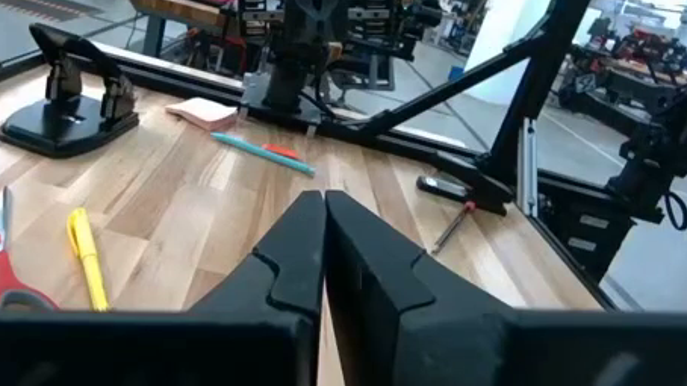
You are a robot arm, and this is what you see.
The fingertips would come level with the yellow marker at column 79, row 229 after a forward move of 0.23 m.
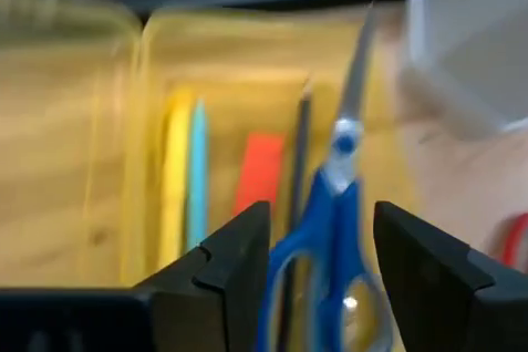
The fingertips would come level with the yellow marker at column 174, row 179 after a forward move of 0.06 m.
